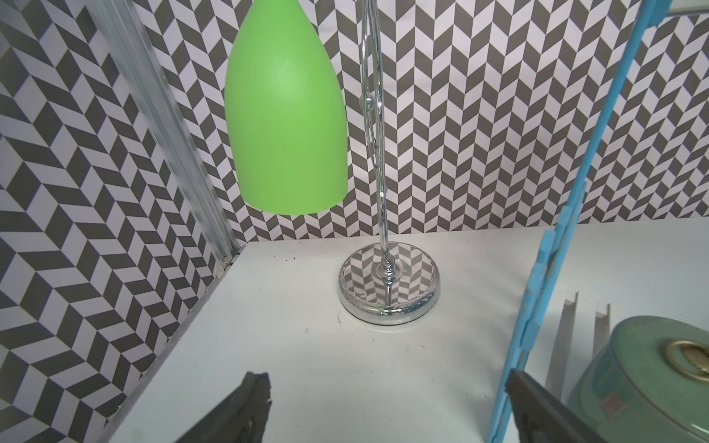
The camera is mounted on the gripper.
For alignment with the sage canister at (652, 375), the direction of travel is right.
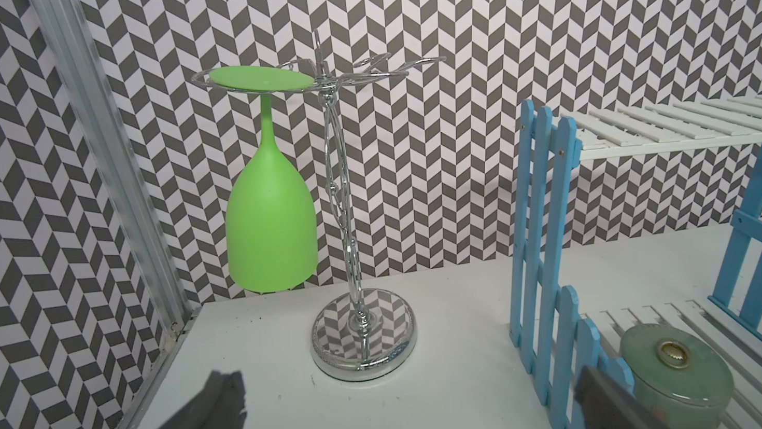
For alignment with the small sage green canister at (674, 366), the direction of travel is right.
